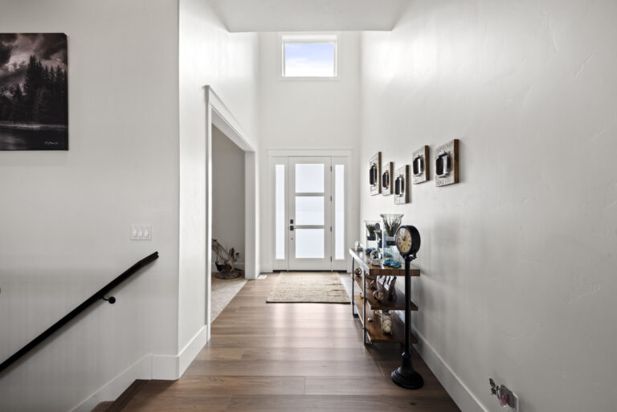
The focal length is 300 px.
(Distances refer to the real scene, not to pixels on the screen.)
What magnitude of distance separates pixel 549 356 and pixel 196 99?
272 centimetres

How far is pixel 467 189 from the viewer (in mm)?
1768

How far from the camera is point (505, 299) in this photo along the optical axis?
4.66 feet

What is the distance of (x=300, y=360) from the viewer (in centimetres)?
242

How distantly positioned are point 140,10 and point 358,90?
166 inches

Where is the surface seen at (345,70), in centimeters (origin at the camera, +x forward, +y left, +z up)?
(576, -70, 261)

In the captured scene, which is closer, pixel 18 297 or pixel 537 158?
pixel 537 158

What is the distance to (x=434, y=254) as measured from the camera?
2279 millimetres

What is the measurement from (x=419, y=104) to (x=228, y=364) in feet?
8.71

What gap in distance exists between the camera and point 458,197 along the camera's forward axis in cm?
189

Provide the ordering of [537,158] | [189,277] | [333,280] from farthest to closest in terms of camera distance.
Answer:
[333,280] → [189,277] → [537,158]

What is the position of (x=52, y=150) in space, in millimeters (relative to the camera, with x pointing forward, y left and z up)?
(2199, 1878, 407)

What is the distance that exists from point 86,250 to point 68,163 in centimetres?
65

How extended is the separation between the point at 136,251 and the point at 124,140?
81 centimetres

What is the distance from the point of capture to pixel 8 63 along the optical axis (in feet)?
7.15

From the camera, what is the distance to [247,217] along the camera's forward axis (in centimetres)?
520

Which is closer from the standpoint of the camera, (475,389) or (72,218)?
(475,389)

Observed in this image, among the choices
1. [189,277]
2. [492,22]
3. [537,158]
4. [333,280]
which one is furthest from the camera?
[333,280]

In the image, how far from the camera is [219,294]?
4289mm

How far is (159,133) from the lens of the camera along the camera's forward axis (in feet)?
7.13

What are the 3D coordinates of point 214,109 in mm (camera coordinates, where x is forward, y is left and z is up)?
(2881, 900, 927)

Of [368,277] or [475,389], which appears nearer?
[475,389]

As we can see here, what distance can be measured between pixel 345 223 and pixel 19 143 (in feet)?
14.9
